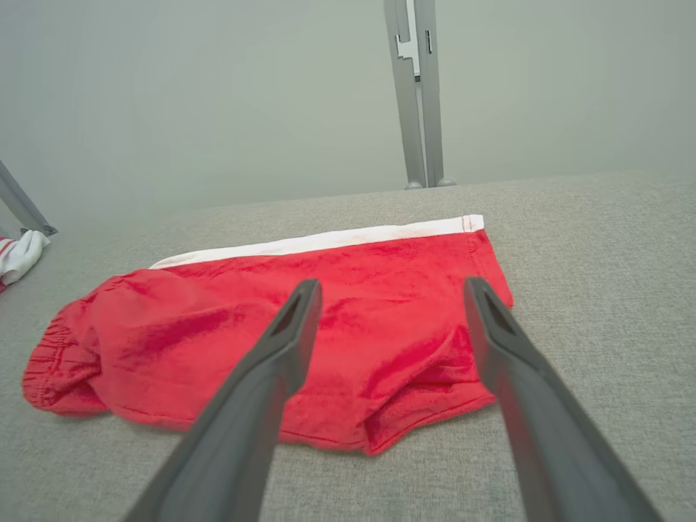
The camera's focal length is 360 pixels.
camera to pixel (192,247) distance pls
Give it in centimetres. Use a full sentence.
From the lens, pixel (192,247) is about 40.7 centimetres away.
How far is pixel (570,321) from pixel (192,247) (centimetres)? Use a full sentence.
As the crow flies, pixel (570,321) to pixel (192,247) is 36.9 centimetres.
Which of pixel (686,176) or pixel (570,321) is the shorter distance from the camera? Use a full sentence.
Of pixel (686,176) and pixel (570,321), the shallower in depth is pixel (570,321).
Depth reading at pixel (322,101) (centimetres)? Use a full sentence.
Seen from the camera, pixel (322,101) lies at a depth of 67.3 centimetres.
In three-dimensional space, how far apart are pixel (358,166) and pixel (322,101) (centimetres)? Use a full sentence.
The vector from pixel (358,166) to pixel (322,101) has a length of 14.0 centimetres.
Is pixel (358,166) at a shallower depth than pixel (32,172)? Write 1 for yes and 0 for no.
1
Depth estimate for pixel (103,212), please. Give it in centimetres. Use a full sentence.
In camera coordinates, pixel (103,212) has a depth of 95.5 centimetres.
